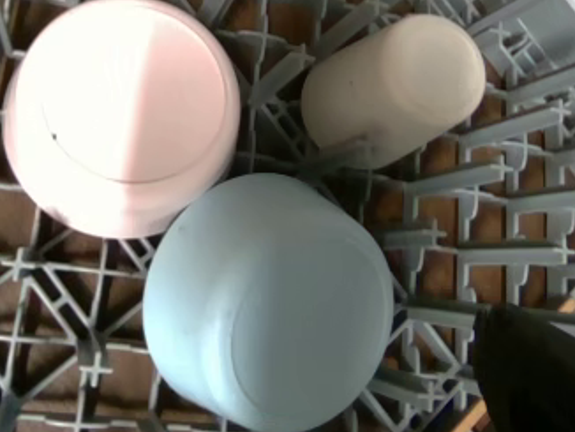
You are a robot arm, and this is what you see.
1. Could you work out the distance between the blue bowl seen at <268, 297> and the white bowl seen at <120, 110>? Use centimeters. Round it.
I get 10cm.
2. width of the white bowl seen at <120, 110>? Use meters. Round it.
0.11m, roughly.
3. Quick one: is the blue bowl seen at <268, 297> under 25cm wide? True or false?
true
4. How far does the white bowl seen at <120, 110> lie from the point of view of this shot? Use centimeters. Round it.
Close to 25cm.
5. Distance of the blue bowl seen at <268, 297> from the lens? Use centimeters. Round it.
Maybe 23cm.
